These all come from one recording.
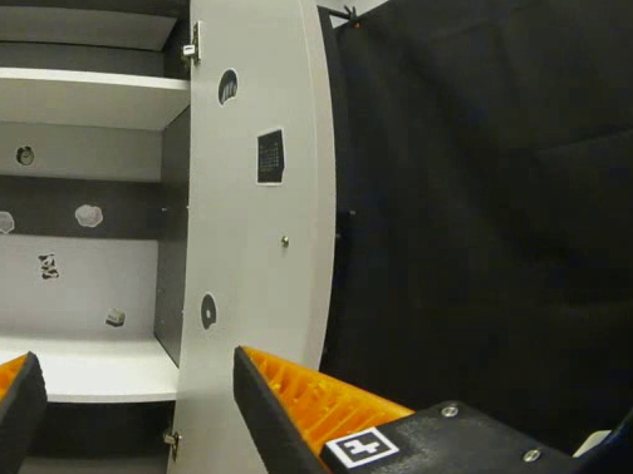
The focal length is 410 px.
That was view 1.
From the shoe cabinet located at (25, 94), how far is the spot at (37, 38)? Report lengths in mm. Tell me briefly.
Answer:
223 mm or so.
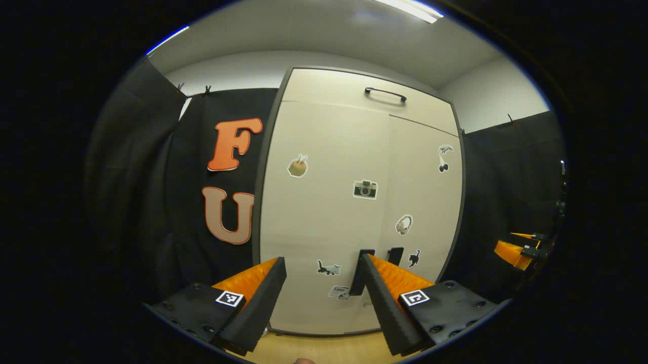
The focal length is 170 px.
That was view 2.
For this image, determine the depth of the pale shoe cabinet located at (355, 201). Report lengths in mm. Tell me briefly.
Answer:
Looks like 323 mm.
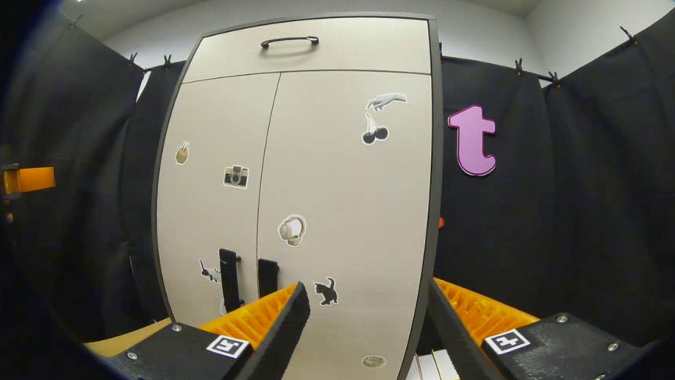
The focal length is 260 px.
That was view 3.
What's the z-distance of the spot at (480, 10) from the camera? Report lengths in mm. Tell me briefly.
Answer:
Approximately 1007 mm.
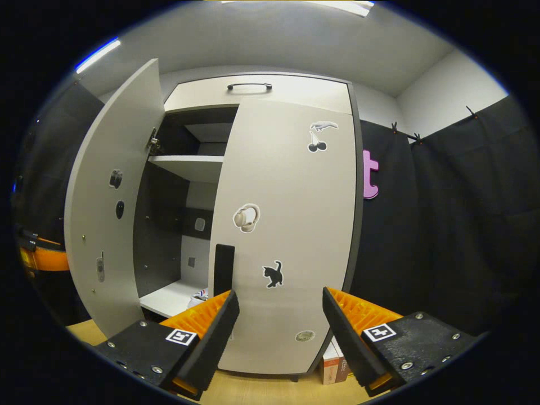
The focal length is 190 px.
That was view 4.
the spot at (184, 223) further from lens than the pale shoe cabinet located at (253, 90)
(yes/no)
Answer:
yes
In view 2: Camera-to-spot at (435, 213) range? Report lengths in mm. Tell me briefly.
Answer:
Maybe 334 mm.
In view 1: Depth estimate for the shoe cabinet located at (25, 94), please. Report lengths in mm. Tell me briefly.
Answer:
Roughly 401 mm.
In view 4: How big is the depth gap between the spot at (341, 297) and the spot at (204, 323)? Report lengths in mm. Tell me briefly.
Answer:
Looks like 28 mm.
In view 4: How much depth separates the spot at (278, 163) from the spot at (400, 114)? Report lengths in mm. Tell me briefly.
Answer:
864 mm, approximately.
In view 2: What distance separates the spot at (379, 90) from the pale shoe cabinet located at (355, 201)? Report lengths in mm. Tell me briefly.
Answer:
Close to 343 mm.
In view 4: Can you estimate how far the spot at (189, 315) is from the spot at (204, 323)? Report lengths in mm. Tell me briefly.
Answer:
About 13 mm apart.
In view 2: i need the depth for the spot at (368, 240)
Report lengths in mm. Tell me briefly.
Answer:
It's roughly 319 mm from the lens.
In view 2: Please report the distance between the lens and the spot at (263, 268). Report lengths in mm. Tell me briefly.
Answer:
About 115 mm from the camera.
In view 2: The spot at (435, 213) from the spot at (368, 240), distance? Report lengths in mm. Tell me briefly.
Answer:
My estimate is 197 mm.
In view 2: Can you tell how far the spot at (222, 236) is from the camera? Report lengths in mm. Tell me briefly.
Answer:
That's 669 mm.
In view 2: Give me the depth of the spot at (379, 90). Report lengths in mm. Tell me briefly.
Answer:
Its depth is about 351 mm.
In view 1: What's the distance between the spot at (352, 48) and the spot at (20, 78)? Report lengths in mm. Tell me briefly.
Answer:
They're about 1233 mm apart.
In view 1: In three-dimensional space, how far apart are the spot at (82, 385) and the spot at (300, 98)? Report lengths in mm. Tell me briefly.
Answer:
It's about 443 mm.
